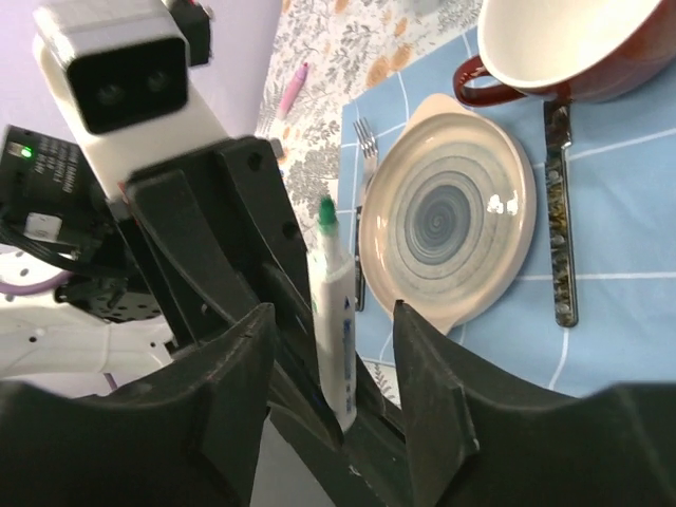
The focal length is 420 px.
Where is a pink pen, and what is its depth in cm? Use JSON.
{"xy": [297, 83], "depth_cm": 65.5}
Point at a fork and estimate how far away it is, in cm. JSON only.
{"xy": [364, 134], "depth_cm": 47.6}
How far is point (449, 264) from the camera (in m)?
0.35
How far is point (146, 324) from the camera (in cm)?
49.4
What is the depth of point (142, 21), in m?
0.14
